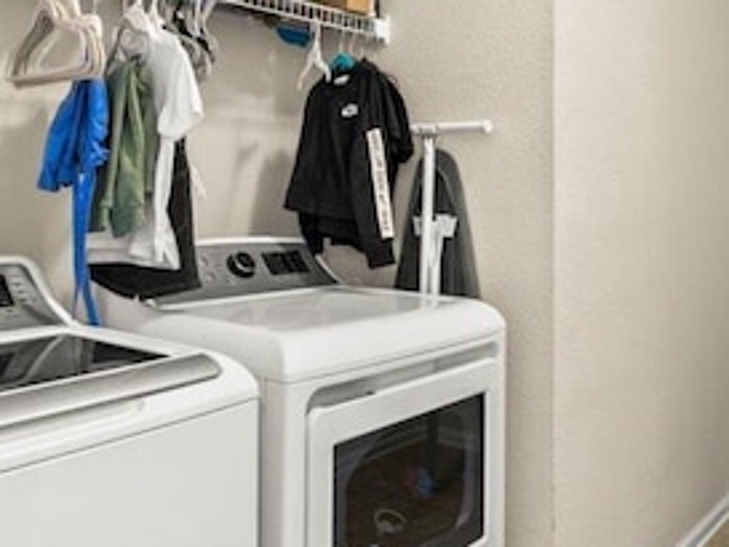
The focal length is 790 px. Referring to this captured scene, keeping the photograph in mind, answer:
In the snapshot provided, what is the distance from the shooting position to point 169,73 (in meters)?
1.59

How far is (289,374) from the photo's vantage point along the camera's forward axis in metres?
1.35

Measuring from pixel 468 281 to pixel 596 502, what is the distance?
0.68m

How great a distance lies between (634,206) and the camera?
2.17 meters

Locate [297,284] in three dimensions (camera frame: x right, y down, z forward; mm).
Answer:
(-164, 21, 2112)

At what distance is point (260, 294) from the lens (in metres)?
1.98

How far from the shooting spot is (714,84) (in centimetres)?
261

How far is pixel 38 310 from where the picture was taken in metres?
1.63

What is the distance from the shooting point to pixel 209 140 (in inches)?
83.8

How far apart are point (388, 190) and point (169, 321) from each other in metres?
0.65

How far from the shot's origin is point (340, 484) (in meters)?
1.48

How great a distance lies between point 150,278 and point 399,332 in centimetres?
56

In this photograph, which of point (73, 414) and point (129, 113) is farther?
point (129, 113)

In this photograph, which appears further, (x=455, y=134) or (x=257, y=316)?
(x=455, y=134)

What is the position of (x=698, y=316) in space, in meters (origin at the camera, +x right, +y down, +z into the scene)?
(1.13, 0.14, 2.59)

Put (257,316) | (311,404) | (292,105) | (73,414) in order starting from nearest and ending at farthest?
1. (73,414)
2. (311,404)
3. (257,316)
4. (292,105)

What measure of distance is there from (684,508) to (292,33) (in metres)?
1.93

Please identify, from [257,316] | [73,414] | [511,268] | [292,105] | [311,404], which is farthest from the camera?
[292,105]

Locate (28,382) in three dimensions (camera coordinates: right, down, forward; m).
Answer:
(-0.48, 0.15, 1.24)

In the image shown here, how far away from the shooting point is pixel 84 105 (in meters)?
1.55

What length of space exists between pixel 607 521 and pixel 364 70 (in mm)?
1357

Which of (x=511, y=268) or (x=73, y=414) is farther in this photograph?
(x=511, y=268)

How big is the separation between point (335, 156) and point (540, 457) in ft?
3.00
